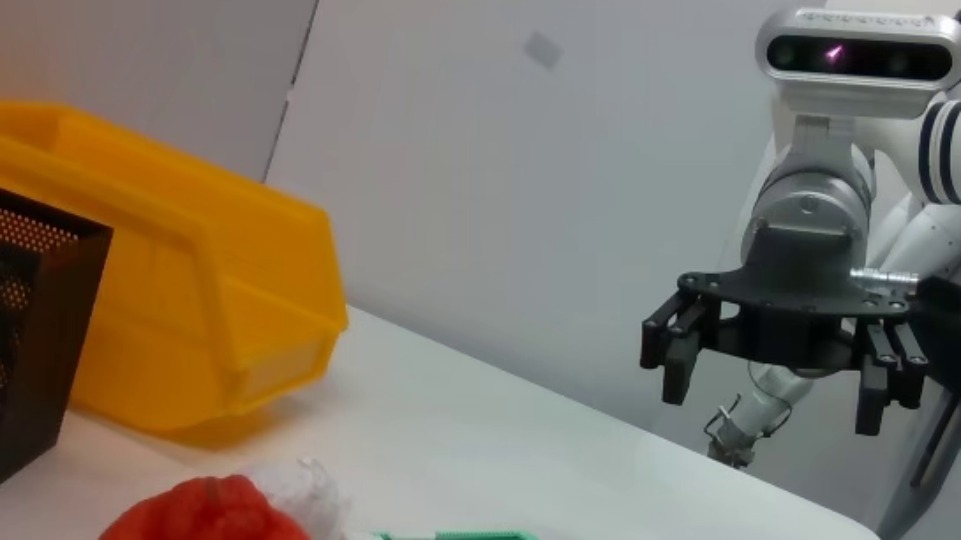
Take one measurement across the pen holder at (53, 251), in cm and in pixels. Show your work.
Physical span ≈ 10.8 cm
Edges: (56, 209), (56, 442)
Apparent span = 442 - 209 = 233 px
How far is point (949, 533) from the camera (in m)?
2.331
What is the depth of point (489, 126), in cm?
92.2
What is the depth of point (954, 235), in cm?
209.6
